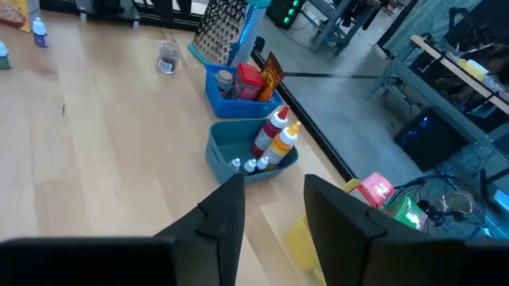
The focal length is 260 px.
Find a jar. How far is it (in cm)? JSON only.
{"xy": [169, 56], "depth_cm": 53.0}
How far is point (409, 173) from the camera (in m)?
2.45
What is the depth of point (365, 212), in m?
0.07
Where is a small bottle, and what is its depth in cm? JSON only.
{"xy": [40, 30], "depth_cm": 43.6}
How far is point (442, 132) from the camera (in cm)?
243.8
